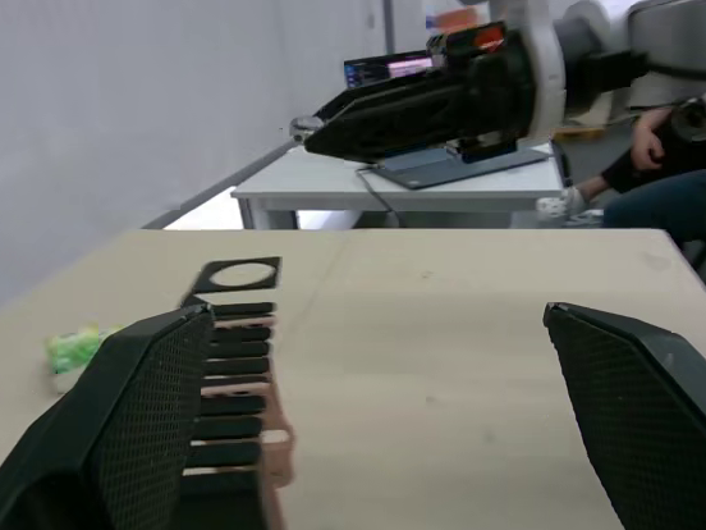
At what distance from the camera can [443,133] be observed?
0.246m

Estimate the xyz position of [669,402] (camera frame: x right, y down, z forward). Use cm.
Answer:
(4.2, 1.8, 6.7)

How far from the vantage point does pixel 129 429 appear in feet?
0.214

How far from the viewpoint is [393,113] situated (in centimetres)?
23.7

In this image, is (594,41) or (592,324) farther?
(594,41)

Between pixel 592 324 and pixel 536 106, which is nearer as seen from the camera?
pixel 592 324

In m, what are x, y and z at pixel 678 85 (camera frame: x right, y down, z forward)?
(0.157, -0.087, 0.244)

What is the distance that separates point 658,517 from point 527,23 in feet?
0.745

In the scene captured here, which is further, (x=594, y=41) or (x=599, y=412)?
(x=594, y=41)

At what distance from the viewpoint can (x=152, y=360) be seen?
7.3 centimetres

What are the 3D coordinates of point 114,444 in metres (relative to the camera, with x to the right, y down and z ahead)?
(-0.030, 0.022, 0.061)

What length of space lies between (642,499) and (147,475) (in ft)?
0.236

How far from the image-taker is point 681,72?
239mm

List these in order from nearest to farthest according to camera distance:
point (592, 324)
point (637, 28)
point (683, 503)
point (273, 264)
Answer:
point (683, 503) → point (592, 324) → point (637, 28) → point (273, 264)

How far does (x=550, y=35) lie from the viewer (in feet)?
0.770

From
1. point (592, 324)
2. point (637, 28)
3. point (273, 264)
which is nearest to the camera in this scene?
point (592, 324)

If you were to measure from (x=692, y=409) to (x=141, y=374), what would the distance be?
0.073 metres

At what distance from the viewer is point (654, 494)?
0.232 feet

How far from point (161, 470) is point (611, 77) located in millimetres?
260

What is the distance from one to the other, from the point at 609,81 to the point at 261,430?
22.6 cm

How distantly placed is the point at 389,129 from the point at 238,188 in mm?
902

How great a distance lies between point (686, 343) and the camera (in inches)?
2.93

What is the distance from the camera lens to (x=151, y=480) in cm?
7.0
